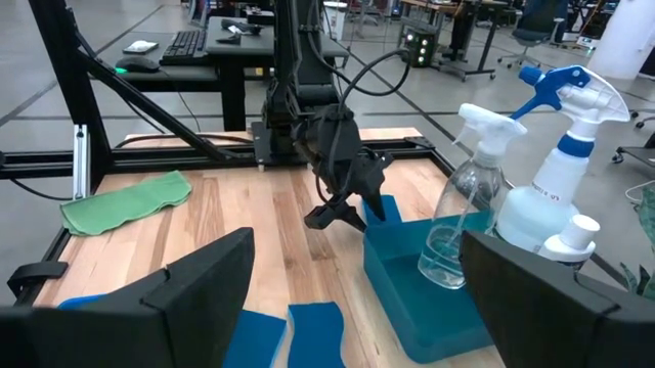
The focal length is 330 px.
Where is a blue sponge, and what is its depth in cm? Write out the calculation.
Pixel: (317, 318)
Opposite edges: (294, 334), (342, 334)
Size in pixels = 342 − 294 = 48 px
Real size ≈ 5.9 cm
Distance from the camera = focal length × real size ÷ size in pixels = 330 × 5.9 ÷ 48 = 40.6 cm
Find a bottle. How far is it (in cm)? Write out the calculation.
Pixel: (474, 192)
Opposite edges: (443, 191), (498, 208)
Size in pixels = √((498 − 443)² + (208 − 191)²) = 58 px
Real size ≈ 7.0 cm
Distance from the camera = focal length × real size ÷ size in pixels = 330 × 7.0 ÷ 58 = 39.8 cm
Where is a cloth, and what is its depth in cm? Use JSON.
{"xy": [94, 214], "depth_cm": 56.4}
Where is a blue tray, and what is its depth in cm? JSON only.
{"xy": [431, 311], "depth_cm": 46.0}
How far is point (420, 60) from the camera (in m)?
5.026
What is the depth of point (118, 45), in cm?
356.6
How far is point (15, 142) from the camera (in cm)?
245.1
